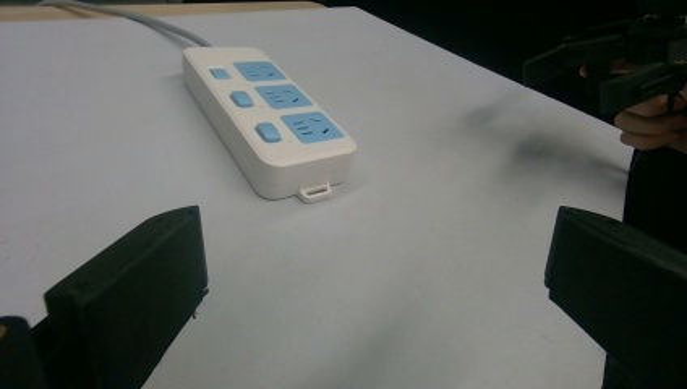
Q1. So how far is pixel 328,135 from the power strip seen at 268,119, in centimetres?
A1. That's roughly 4.2cm.

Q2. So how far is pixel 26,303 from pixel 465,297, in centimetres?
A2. That's roughly 20.9cm.

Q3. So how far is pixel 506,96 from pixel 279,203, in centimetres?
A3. That's roughly 39.4cm.

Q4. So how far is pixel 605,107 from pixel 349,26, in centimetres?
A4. That's roughly 38.6cm.

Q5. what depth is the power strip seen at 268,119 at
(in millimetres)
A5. That's 236mm.

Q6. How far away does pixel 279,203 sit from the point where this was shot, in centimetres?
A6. That's 22.1cm.

